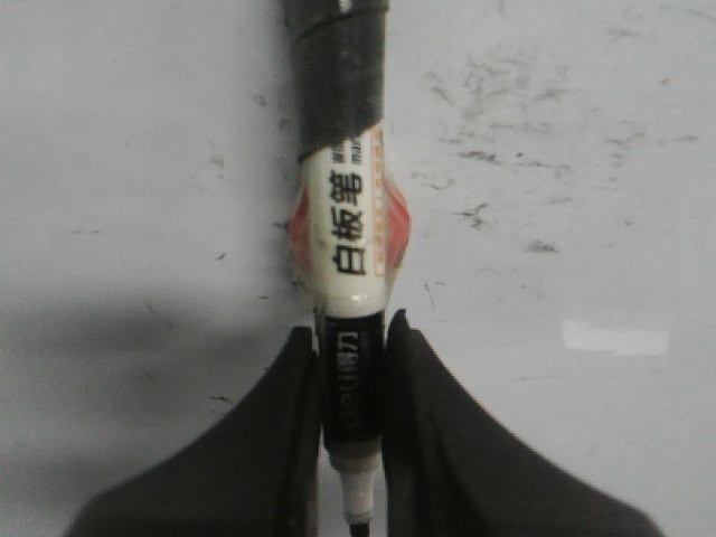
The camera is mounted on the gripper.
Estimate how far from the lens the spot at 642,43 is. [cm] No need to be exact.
about 12 cm
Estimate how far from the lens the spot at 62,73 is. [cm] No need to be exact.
about 13 cm
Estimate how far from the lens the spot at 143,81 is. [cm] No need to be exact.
about 13 cm
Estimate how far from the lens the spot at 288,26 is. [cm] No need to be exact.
about 12 cm
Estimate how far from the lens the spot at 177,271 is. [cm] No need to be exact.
about 16 cm
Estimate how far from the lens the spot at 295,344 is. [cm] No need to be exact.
about 11 cm
